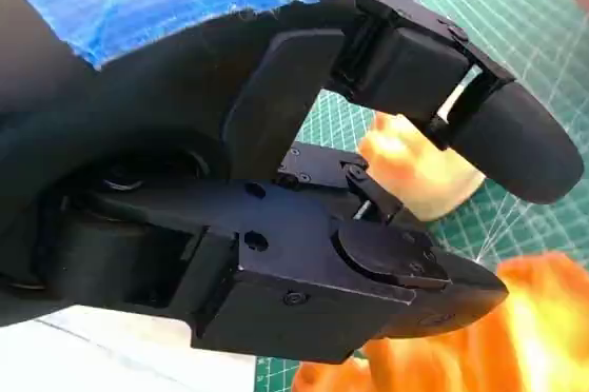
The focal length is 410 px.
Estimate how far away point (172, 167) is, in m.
0.067
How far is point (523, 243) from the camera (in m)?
0.185
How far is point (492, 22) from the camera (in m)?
0.317
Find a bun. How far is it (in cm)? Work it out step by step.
Position in the image: (421, 170)
Edge pixels: (368, 129), (461, 204)
Size in pixels = √((461 − 368)² + (204 − 129)²) = 119 px
Real size ≈ 6.4 cm
Distance = focal length × real size ÷ size in pixels = 410 × 6.4 ÷ 119 = 22.1 cm
